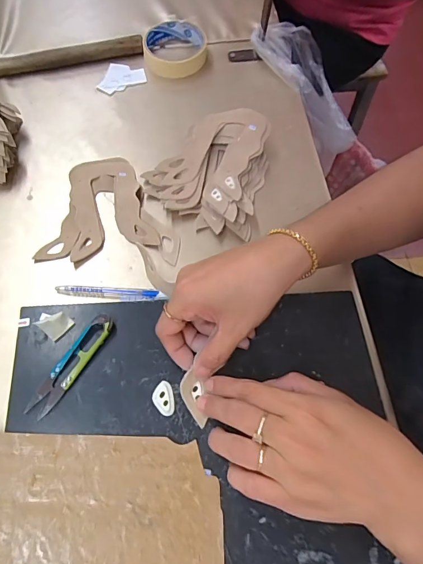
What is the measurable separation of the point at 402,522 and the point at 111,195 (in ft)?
1.204

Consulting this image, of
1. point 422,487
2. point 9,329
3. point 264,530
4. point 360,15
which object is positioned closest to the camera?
point 422,487

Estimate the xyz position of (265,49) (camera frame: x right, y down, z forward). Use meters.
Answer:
(0.067, -0.302, 0.493)

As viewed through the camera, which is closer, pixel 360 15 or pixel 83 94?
pixel 83 94

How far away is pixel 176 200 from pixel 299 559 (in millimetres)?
319

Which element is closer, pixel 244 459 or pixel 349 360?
pixel 244 459

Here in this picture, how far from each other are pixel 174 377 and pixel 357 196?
215 mm

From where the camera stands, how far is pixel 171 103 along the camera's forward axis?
476 millimetres

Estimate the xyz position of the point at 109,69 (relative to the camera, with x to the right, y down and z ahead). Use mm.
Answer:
(-139, -286, 488)

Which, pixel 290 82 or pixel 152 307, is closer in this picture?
pixel 152 307

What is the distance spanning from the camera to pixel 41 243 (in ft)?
1.241

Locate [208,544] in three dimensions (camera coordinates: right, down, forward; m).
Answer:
(-0.004, 0.182, 0.277)

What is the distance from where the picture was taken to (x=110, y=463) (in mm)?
287

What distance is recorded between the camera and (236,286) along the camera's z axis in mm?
282

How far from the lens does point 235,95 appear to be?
49.4 centimetres

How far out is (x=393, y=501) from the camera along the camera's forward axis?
0.808ft

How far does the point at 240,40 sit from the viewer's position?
1.737ft

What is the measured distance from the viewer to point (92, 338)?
12.74 inches

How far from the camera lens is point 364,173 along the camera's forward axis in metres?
0.958

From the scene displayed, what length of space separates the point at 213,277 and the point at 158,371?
99 millimetres

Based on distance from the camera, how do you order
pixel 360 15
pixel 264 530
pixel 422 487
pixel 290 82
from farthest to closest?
pixel 360 15 → pixel 290 82 → pixel 264 530 → pixel 422 487

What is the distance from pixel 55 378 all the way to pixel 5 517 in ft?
0.324

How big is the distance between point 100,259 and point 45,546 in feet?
0.784
